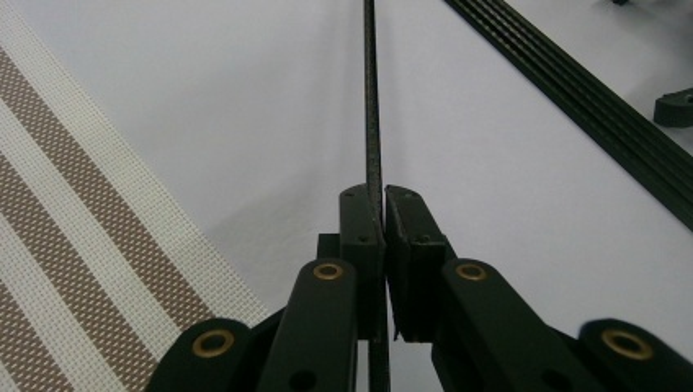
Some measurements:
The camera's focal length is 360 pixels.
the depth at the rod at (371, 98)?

about 11.7cm

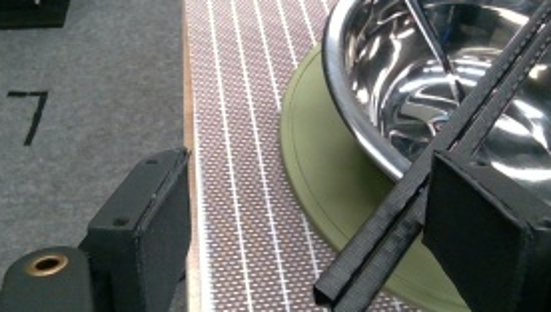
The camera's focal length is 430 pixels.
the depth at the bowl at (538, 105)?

about 19.3cm

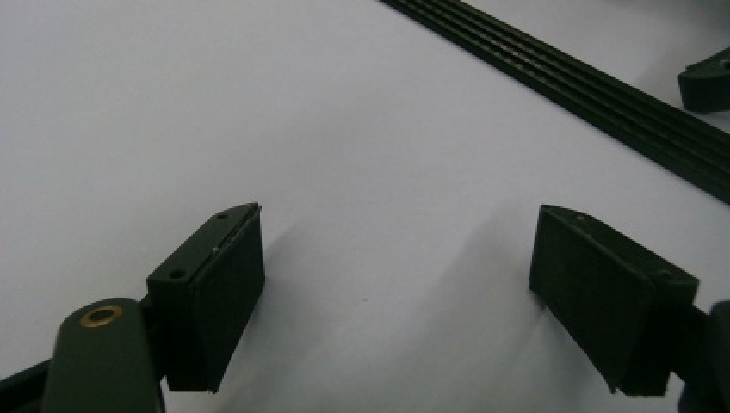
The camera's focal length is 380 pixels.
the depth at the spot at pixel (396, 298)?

about 10.1cm

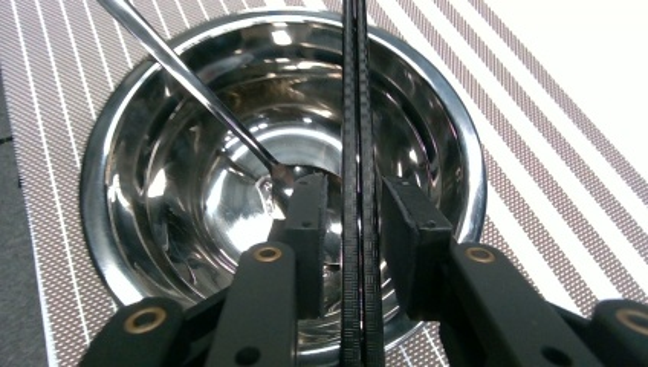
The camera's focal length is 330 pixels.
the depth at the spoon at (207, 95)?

about 13.3cm

